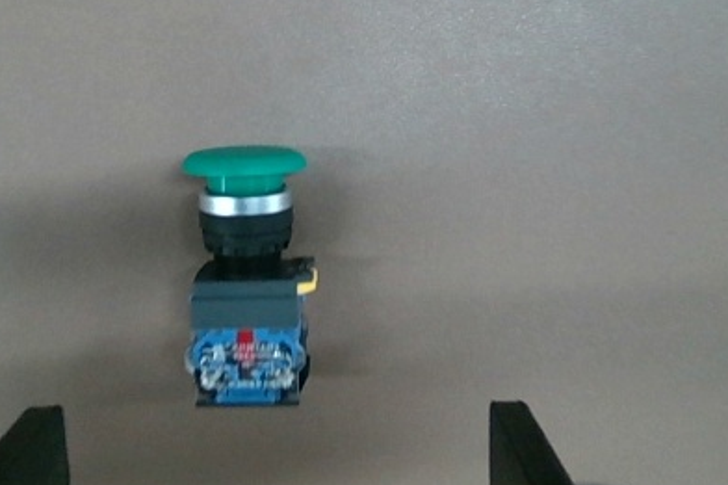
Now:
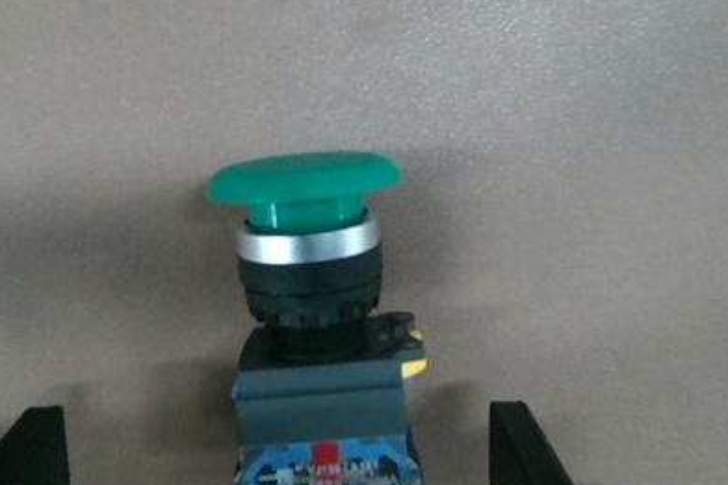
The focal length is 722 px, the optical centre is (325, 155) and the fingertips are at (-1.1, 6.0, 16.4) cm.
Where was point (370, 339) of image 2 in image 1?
[281, 269]
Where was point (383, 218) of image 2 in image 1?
[297, 191]
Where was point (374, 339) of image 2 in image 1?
[284, 269]
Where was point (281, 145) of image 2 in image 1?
[234, 139]
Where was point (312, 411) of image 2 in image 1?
[239, 309]
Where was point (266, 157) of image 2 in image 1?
[224, 146]
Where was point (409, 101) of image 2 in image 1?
[323, 115]
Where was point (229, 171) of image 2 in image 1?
[198, 154]
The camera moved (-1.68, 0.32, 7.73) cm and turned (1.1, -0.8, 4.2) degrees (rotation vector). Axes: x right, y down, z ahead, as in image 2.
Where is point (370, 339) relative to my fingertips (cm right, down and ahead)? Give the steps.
Match in image 1: (281, 269)
Lens distortion: small
Corrected for the turn = (281, 269) rotated by (-1.1, 0.8, -4.2) degrees = (300, 286)
Parallax in x = 300 - 370 = -70 px
Pixels from centre = 300 - 325 = -25 px
Depth = (focal length * move right - pixels from centre * move ahead) / parallax = (722 * (-1.68) - (-25) * 7.73) / (-70) = (-1212.96 - (-193.25)) / (-70) = -1019.71 / (-70) = 14.6 cm
Right of the camera = (x - centre x) * depth / focal length = (370 - 325) * 14.6 / 722 = 0.9 cm
Down from the camera = (y - centre y) * depth / focal length = (339 - 155) * 14.6 / 722 = 3.7 cm
Offset = (right, down, depth) - fingertips = (0.9, 3.7, 14.6) - (-1.1, 6.0, 16.4) = (2.0, -2.3, -1.8) cm
Between the fingers? no
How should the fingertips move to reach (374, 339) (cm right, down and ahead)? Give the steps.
Match in image 1: (284, 269)
Lens distortion: small
Corrected for the turn = (284, 269) rotated by (-1.1, 0.8, -4.2) degrees = (303, 286)
Parallax in x = 303 - 374 = -71 px
Pixels from centre = 303 - 325 = -22 px
Depth = (focal length * move right - pixels from centre * move ahead) / parallax = (722 * (-1.68) - (-22) * 7.73) / (-71) = (-1212.96 - (-170.06)) / (-71) = -1042.9 / (-71) = 14.7 cm
Right of the camera = (x - centre x) * depth / focal length = (374 - 325) * 14.7 / 722 = 1.0 cm
Down from the camera = (y - centre y) * depth / focal length = (339 - 155) * 14.7 / 722 = 3.7 cm
Offset = (right, down, depth) - fingertips = (1.0, 3.7, 14.7) - (-1.1, 6.0, 16.4) = (2.1, -2.3, -1.7) cm
Between the fingers? no
